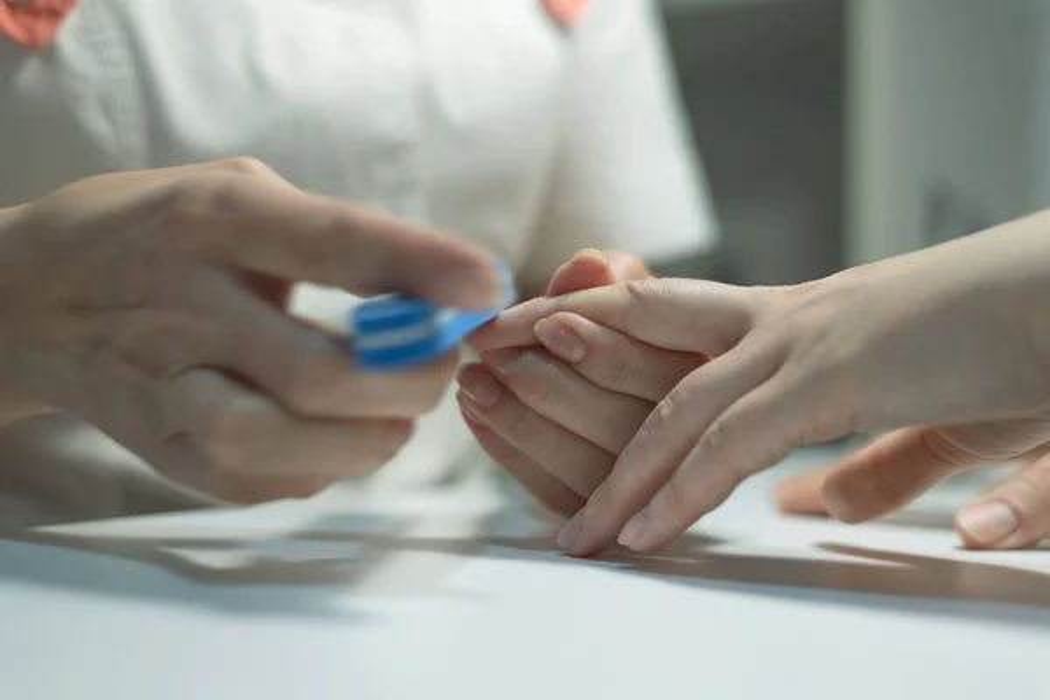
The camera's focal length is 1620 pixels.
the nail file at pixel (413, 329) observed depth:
0.41 metres.
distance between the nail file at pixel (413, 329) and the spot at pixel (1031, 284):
0.15 metres.
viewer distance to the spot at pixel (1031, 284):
0.40 metres.
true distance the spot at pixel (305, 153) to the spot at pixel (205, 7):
0.06 metres.
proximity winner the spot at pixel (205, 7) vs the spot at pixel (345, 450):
The spot at pixel (345, 450).
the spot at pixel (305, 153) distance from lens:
0.61 metres.
